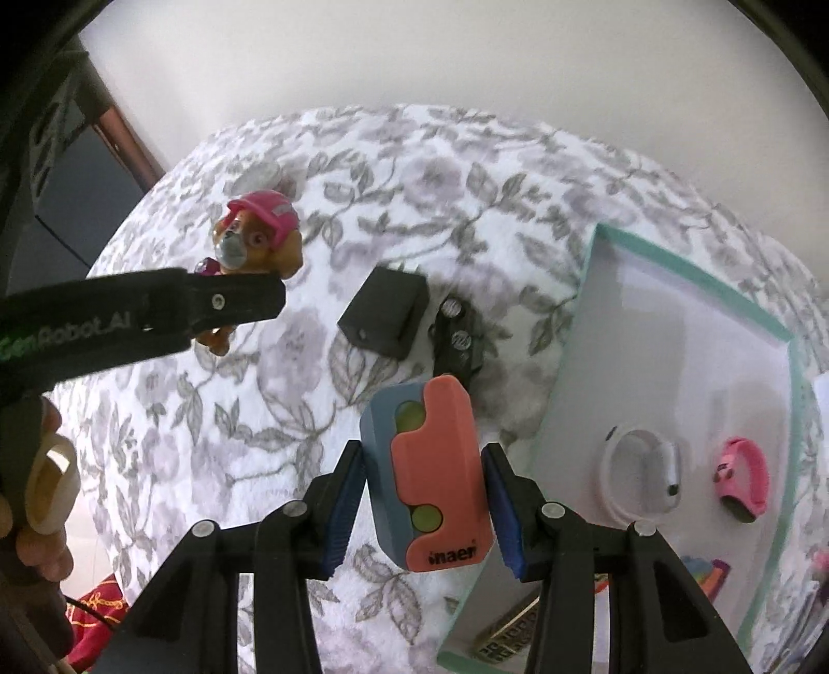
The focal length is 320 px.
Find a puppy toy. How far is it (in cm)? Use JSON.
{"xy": [257, 237], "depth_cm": 10.5}
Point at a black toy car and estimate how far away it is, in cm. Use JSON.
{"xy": [456, 333], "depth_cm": 17.0}
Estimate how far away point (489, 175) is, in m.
0.250
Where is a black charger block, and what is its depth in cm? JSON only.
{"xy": [381, 319], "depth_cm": 18.1}
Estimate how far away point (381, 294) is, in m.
0.191
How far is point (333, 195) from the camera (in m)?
0.279
